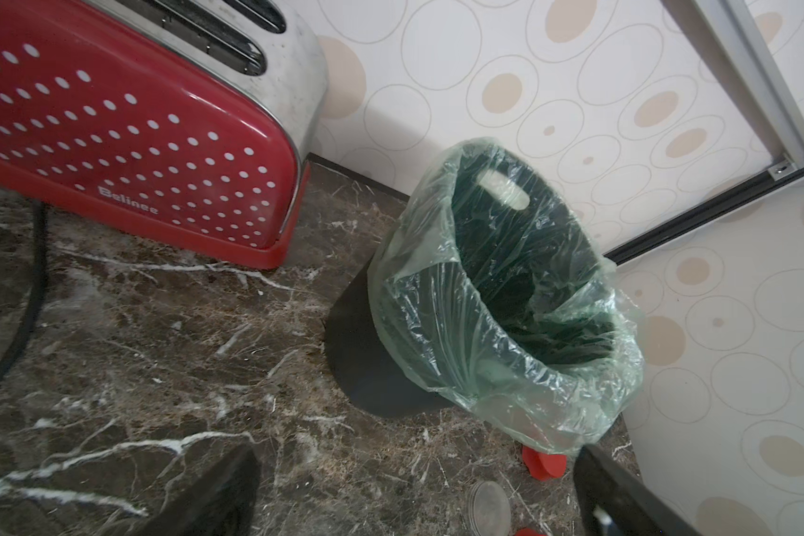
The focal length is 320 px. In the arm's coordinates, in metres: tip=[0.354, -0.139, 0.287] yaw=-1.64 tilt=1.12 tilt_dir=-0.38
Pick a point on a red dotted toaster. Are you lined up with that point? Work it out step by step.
Red dotted toaster: pixel (142, 109)
Where the gripper would land if lowered vertically: (254, 486)
Gap right in the image ≈ -0.147 m
Gap up in the image ≈ 0.200 m
Image right, in the arm's axes = (cos(yaw), sin(yaw)) = (cos(-1.64), sin(-1.64)) = (-0.069, -0.998)
Image up, in the arm's axes = (-sin(yaw), cos(yaw)) = (0.998, -0.069)
Move = gap right × image right + gap up × image up = -0.147 × (-0.069, -0.998) + 0.200 × (0.998, -0.069) = (0.210, 0.133) m
New position = tip + move = (0.354, -0.139) + (0.210, 0.133) = (0.564, -0.006) m
Distance to move = √(0.210² + 0.133²) = 0.249 m
Lined up (within 0.02 m)? 0.249 ≥ 0.02, so no
